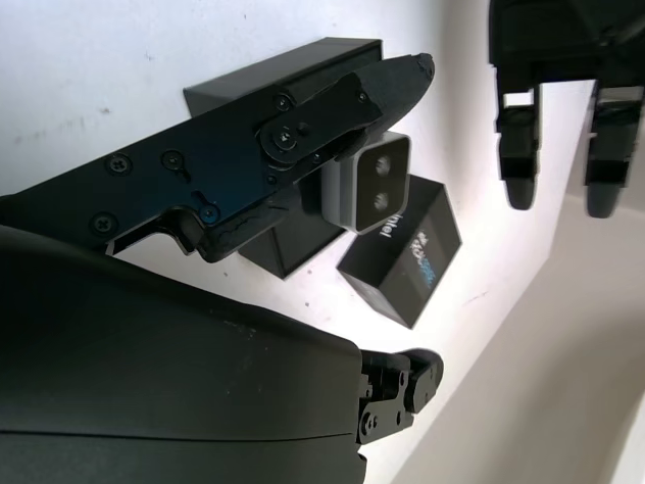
From the lens, the surface at (x=195, y=420) is about 0.063 m away.
In camera coordinates, the surface at (x=584, y=401) has a depth of 0.856 m.
The surface at (x=519, y=408) sits 0.856 m from the camera.
Measured from the camera, the surface at (x=583, y=300) is 1.085 m away.
In terms of distance to the camera, between the surface at (x=401, y=340) and the surface at (x=249, y=185) the larger belongs to the surface at (x=401, y=340).
The surface at (x=185, y=447) appears at a camera distance of 0.062 m.
